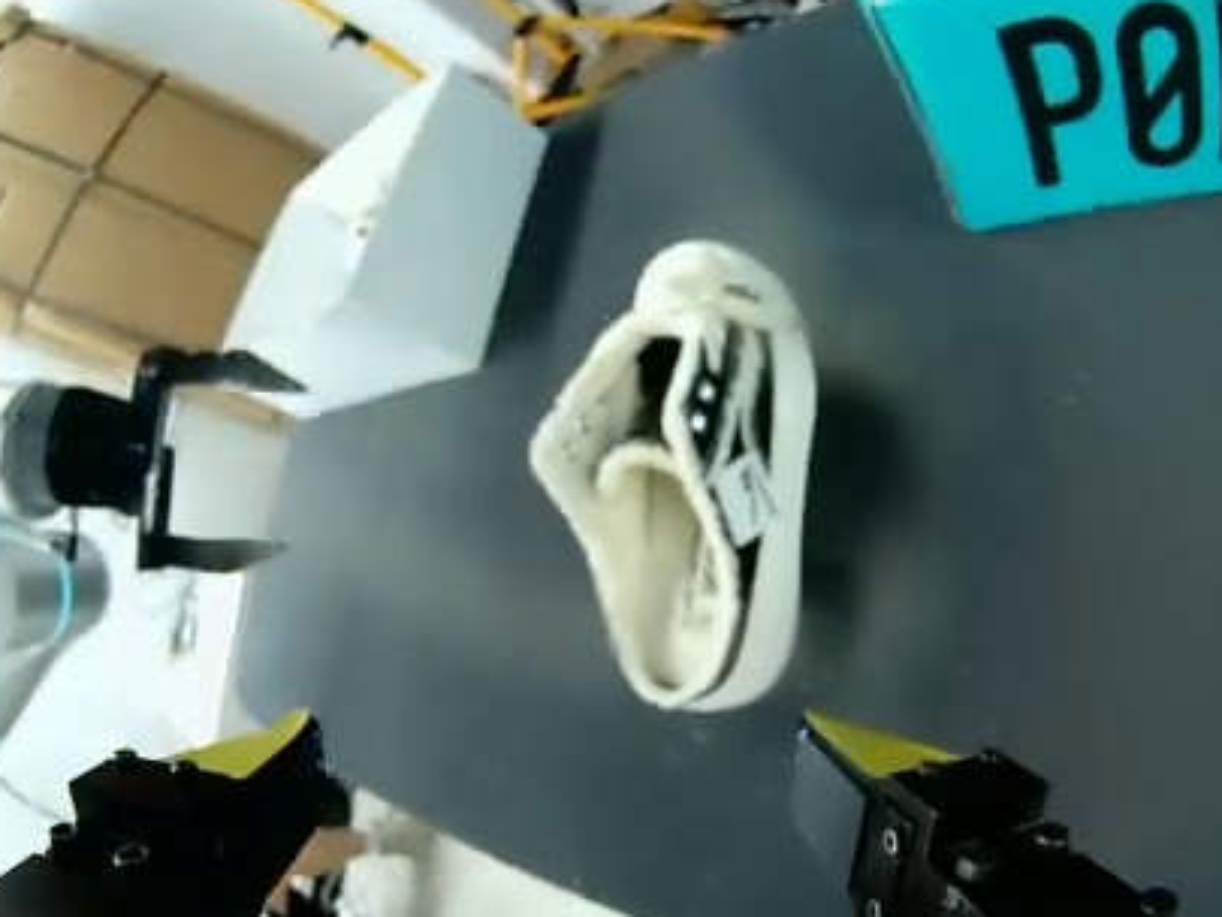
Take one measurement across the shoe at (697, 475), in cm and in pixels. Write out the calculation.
Actual size ≈ 13.4 cm
Edges: (533, 462), (804, 485)
Size in pixels = √((804 − 533)² + (485 − 462)²) = 272 px
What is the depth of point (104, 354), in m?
1.158
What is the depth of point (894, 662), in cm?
25.4
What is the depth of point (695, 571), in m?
0.310
